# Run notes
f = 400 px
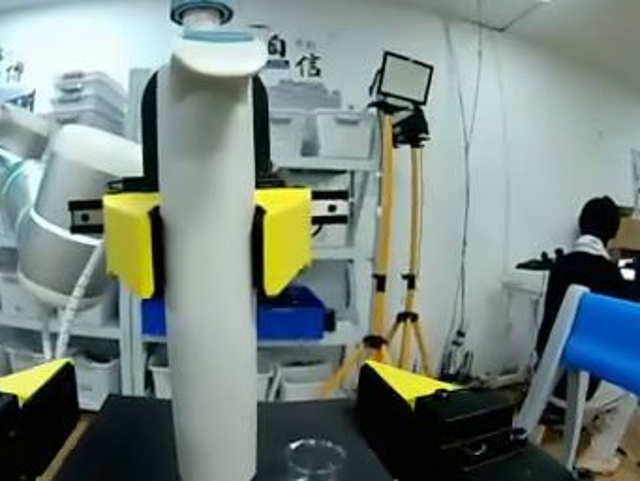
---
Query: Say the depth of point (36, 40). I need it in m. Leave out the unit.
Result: 1.91
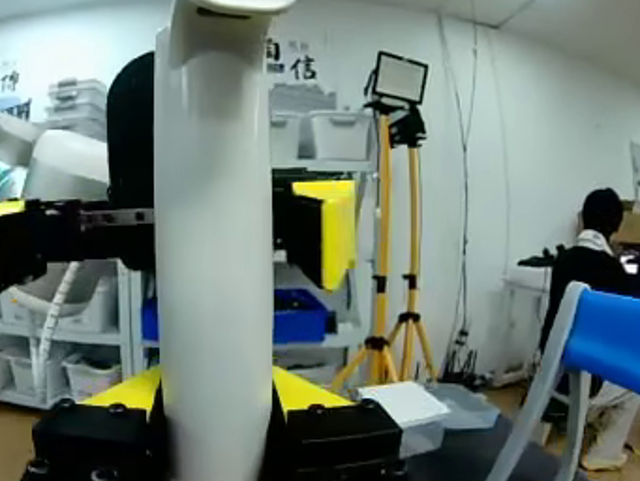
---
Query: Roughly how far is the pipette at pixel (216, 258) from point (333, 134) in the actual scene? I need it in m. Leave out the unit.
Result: 1.84
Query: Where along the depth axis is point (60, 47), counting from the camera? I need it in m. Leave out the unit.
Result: 1.97
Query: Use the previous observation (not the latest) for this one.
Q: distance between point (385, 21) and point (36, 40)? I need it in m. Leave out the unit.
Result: 2.43
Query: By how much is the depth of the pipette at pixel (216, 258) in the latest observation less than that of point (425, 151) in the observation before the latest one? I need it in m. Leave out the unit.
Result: 2.45
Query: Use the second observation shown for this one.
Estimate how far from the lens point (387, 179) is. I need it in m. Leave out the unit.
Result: 1.77
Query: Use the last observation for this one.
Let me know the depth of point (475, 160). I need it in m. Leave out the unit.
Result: 2.62
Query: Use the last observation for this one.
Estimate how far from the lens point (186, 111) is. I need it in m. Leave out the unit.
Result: 0.06
